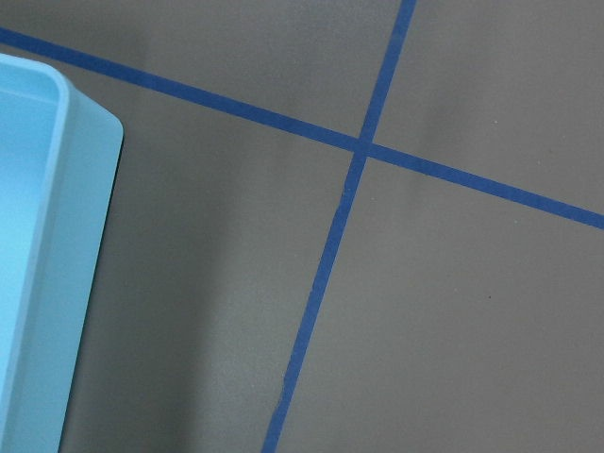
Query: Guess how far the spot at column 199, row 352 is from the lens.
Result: about 32.3 centimetres
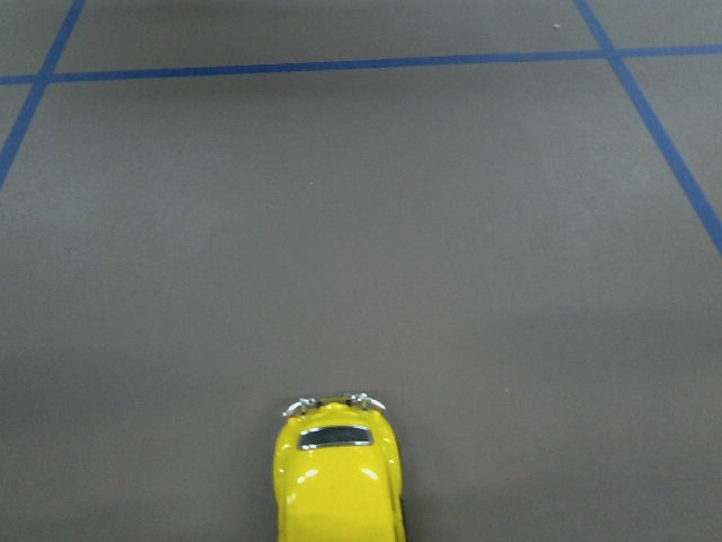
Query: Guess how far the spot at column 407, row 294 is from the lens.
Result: about 25.5 centimetres
